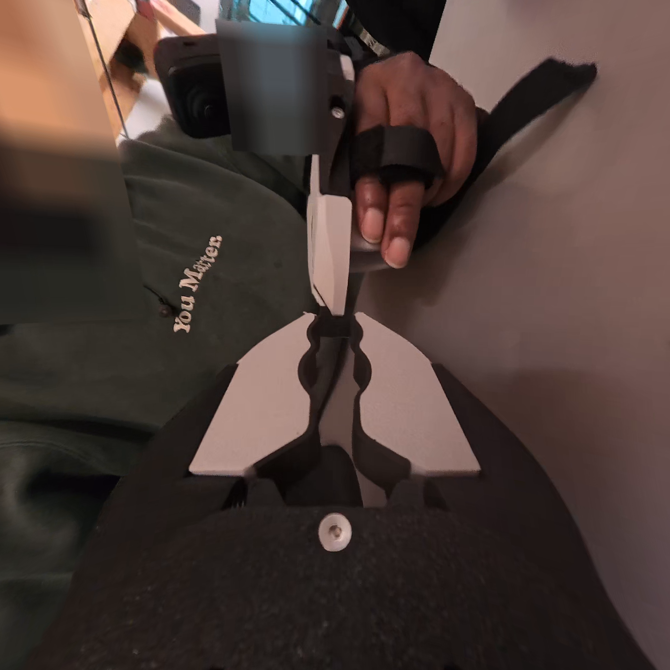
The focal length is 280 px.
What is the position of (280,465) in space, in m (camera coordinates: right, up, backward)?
(-0.013, -0.031, -0.067)

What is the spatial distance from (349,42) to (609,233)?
0.612 ft

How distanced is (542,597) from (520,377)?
0.113 meters

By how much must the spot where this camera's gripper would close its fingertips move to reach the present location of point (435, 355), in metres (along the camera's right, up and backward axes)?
(0.067, -0.022, -0.044)

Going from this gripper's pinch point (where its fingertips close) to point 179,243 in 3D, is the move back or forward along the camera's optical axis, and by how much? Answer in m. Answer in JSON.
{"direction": "forward", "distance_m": 0.133}

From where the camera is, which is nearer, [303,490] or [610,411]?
[610,411]

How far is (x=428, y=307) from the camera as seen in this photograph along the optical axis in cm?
21.0

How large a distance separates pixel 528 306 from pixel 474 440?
10.9 centimetres

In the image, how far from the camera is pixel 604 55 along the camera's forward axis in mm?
156

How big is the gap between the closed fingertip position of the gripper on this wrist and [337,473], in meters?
0.134

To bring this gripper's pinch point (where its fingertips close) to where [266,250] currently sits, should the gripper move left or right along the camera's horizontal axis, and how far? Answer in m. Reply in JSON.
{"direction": "left", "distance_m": 0.069}

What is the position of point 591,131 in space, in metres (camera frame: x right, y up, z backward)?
(0.135, 0.107, -0.148)

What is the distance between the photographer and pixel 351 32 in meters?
2.540

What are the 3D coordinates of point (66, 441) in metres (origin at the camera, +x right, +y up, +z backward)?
(-0.211, -0.084, -0.221)

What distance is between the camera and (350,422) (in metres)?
0.246

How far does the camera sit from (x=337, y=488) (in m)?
0.206

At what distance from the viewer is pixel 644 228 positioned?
116 millimetres

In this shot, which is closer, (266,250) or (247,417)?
(247,417)

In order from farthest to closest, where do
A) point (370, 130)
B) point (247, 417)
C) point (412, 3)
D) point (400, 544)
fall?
point (412, 3)
point (370, 130)
point (247, 417)
point (400, 544)

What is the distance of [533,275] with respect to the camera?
0.149 m

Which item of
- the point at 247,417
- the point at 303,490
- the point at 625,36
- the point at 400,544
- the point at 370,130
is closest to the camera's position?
the point at 400,544

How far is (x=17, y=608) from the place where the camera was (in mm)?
184

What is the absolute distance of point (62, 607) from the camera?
45mm

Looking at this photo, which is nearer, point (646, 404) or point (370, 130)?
point (646, 404)

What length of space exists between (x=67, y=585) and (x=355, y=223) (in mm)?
312

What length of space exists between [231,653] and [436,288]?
20.9 centimetres

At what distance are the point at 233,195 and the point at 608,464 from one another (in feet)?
1.148
